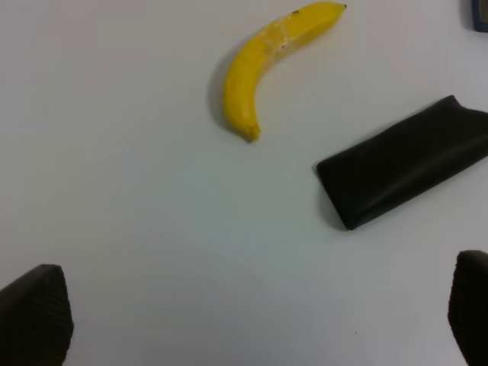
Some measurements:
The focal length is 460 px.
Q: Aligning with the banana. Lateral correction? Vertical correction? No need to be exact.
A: I'd say 0.06 metres to the right and 0.03 metres up.
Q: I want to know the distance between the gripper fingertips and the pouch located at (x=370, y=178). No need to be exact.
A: Something like 0.30 metres.
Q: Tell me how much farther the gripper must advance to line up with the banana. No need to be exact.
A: 0.39 metres from the fingertips.
